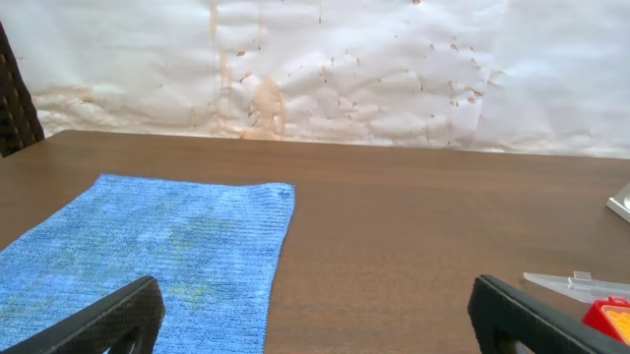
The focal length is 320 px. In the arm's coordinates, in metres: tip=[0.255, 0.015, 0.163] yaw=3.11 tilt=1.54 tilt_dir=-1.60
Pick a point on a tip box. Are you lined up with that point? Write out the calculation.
Tip box: at (613, 317)
Where the gripper would land if it went straight down: below the picture
Gap right in the picture ≈ 0.215 m
Gap up in the picture ≈ 0.097 m
Picture right, in the arm's axes = (cos(yaw), sin(yaw)) = (cos(3.11), sin(3.11)) = (-1.000, 0.032)
Picture up, in the arm's axes = (-sin(yaw), cos(yaw)) = (-0.032, -1.000)
Move = gap right × picture right + gap up × picture up = 0.215 × (-1.000, 0.032) + 0.097 × (-0.032, -1.000) = (-0.218, -0.090) m
New position = tip + move = (0.255, 0.015) + (-0.218, -0.090) = (0.037, -0.075) m
Distance to move = √((-0.218)² + (-0.090)²) = 0.236 m
Lined up (within 0.02 m)? 0.236 ≥ 0.02, so no
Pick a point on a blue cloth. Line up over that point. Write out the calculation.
Blue cloth: at (148, 250)
Where the gripper would land if it went straight down: below the picture
Gap right in the picture ≈ -0.179 m
Gap up in the picture ≈ 0.184 m
Picture right, in the arm's axes = (cos(yaw), sin(yaw)) = (cos(3.11), sin(3.11)) = (-1.000, 0.032)
Picture up, in the arm's axes = (-sin(yaw), cos(yaw)) = (-0.032, -1.000)
Move = gap right × picture right + gap up × picture up = -0.179 × (-1.000, 0.032) + 0.184 × (-0.032, -1.000) = (0.173, -0.190) m
New position = tip + move = (0.255, 0.015) + (0.173, -0.190) = (0.428, -0.175) m
Distance to move = √(0.173² + (-0.190)²) = 0.257 m
Lined up before moving (within 0.02 m)? 0.257 ≥ 0.02, so no
